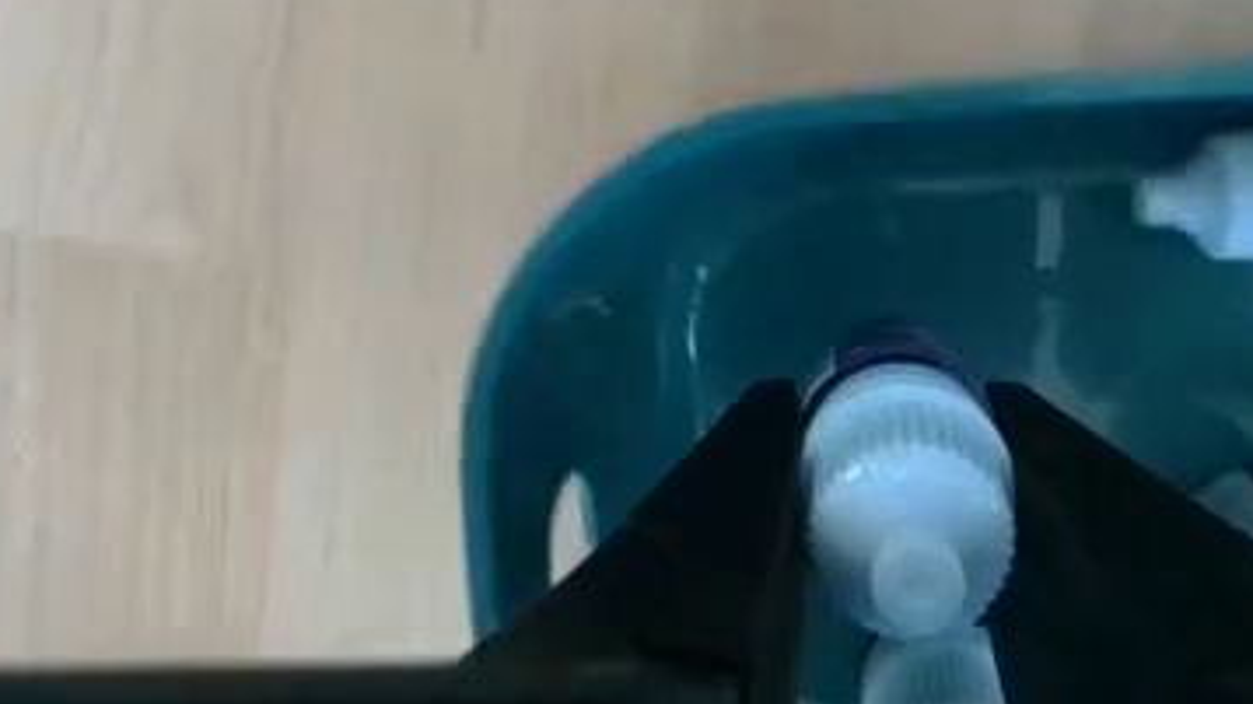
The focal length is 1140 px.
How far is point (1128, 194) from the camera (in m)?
0.142
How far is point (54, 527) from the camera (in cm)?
15.5
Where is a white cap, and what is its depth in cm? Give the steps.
Pixel: (908, 460)
Edges: (903, 365), (916, 634)
Size in pixels = √((916 - 903)² + (634 - 365)²) = 269 px
True size ≈ 2.1 cm
Distance = focal length × true size / size in pixels = 1140 × 2.1 / 269 = 8.9 cm
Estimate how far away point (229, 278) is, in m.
0.148
